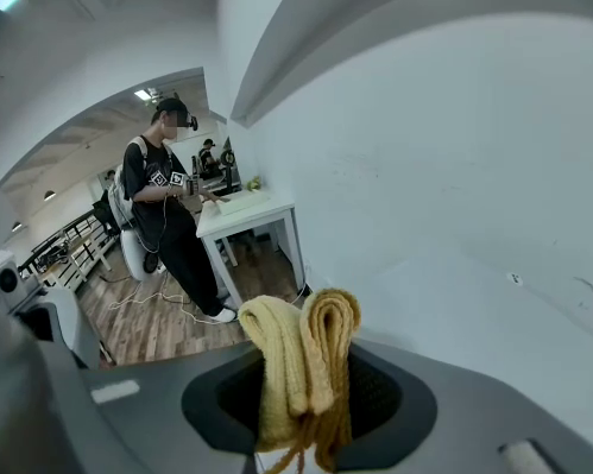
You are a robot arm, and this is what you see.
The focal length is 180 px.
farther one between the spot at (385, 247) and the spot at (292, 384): spot at (385, 247)
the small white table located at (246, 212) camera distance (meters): 1.151
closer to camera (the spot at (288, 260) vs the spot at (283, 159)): spot at (283, 159)
